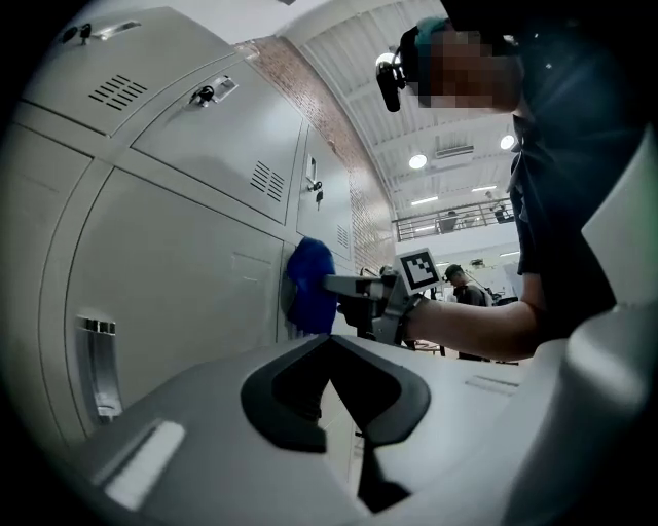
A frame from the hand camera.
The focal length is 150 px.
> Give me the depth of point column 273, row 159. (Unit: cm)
27.2 cm, roughly.
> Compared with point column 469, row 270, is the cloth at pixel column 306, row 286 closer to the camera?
yes
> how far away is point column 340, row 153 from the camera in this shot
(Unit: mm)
2108 mm, roughly.
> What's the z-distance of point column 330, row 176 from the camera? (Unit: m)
Looks like 0.497 m.
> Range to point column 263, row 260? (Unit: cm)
I'd say 22.7 cm.
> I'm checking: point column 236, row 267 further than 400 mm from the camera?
no
